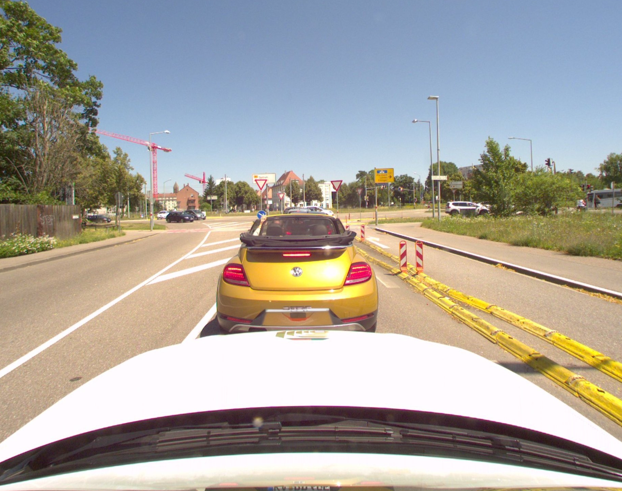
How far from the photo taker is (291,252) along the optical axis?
11.8ft

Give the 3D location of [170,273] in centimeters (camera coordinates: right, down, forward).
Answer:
(-348, 66, 813)

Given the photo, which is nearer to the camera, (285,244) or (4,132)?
(285,244)

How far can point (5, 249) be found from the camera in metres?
11.7

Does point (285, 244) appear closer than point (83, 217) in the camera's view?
Yes

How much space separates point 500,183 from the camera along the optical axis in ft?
74.6

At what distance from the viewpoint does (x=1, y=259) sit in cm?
1157

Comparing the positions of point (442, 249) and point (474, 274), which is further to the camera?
point (442, 249)

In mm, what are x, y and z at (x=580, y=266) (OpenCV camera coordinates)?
(5773, 406, 7431)

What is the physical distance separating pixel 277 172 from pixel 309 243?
22.2 m

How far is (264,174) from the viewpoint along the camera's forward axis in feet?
82.2

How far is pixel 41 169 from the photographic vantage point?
19.0m

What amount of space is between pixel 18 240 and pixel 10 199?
14.9 ft

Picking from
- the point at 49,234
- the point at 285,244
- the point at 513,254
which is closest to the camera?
the point at 285,244

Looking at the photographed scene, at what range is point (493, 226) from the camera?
15.9 metres

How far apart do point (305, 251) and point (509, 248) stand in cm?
928

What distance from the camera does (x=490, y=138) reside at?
75.2 ft

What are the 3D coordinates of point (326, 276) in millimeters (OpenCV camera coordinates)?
(153, 298, 3409)

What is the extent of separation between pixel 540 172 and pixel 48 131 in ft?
105

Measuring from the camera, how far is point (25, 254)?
502 inches

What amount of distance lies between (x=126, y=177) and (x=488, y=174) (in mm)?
34201

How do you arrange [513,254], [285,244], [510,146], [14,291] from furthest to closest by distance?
1. [510,146]
2. [513,254]
3. [14,291]
4. [285,244]

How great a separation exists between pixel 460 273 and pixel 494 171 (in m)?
19.3
